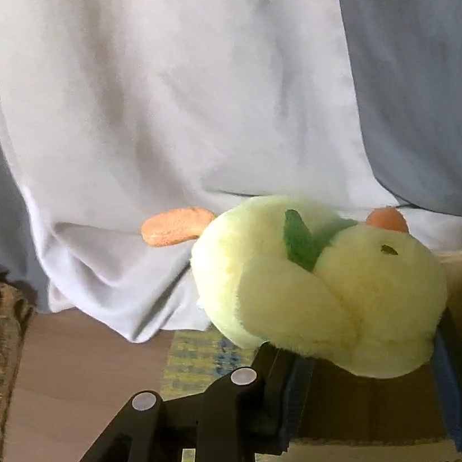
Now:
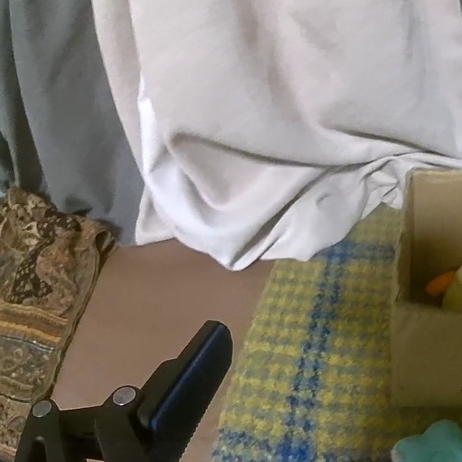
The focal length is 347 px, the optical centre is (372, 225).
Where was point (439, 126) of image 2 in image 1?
[329, 180]
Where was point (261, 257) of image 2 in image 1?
[161, 328]
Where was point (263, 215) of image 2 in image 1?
[155, 290]
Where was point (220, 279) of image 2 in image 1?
[127, 352]
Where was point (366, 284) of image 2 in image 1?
hidden
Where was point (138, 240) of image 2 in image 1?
[52, 307]
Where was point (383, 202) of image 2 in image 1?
hidden
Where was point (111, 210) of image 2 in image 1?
[27, 272]
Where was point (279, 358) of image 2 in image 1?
hidden
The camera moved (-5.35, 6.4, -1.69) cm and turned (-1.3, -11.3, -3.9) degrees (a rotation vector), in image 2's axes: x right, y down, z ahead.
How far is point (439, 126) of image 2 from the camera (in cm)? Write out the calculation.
Same point in image 1: (329, 180)
Lens distortion: too large to triangulate
Estimated depth ≈ 42.0 cm
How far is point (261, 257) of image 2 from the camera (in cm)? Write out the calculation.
Same point in image 1: (161, 328)
Lens distortion: too large to triangulate
Estimated depth ≈ 43.5 cm
